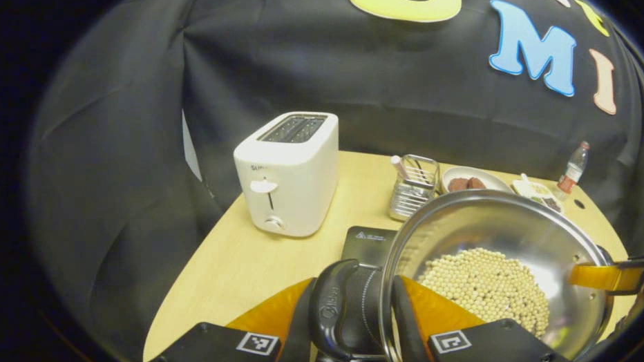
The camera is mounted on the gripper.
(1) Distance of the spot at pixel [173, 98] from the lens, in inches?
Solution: 19.6 inches.
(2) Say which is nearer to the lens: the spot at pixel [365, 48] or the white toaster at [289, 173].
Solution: The white toaster at [289, 173].
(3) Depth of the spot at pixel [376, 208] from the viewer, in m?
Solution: 0.467 meters.
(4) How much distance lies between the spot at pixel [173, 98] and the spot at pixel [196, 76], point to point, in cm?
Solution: 11.2 centimeters.
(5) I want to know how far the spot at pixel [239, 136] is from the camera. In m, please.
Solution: 0.665 meters.
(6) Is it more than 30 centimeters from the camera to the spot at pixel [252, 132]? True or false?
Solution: True.
